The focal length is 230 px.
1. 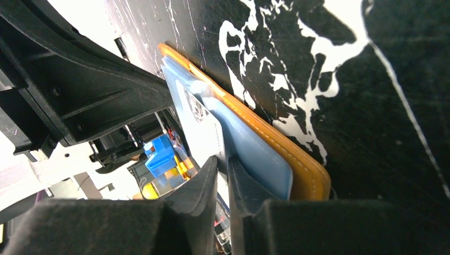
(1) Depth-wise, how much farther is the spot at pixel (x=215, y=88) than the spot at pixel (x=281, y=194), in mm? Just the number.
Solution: 24
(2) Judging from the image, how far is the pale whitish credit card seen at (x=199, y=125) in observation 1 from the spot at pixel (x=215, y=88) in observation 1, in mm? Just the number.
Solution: 38
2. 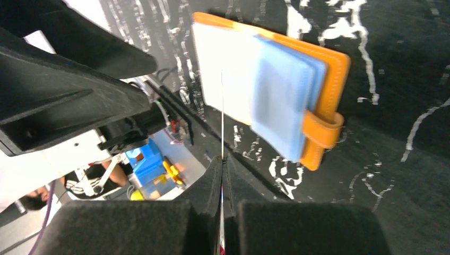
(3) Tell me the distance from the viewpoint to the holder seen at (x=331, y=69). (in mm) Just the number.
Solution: 140
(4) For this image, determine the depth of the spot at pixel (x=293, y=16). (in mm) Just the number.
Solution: 149
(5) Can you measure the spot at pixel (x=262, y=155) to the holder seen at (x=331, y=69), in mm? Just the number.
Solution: 148
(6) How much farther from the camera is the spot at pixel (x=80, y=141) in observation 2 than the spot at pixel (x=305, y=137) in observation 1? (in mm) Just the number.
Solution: 327
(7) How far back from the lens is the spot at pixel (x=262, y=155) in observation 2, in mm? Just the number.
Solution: 271
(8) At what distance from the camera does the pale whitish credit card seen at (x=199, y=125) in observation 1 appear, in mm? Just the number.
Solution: 147
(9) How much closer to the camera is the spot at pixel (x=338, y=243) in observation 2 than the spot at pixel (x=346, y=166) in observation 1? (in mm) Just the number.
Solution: 32
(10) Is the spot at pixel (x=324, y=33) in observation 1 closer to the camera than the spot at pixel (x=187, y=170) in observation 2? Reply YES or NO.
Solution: YES.
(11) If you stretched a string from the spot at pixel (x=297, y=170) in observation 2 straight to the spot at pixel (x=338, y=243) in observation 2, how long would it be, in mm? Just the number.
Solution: 207
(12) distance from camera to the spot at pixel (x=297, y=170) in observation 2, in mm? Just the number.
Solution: 227
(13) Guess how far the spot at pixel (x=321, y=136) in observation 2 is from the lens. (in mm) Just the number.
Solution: 156
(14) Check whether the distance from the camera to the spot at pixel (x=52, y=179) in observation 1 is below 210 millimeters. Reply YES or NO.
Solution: NO.
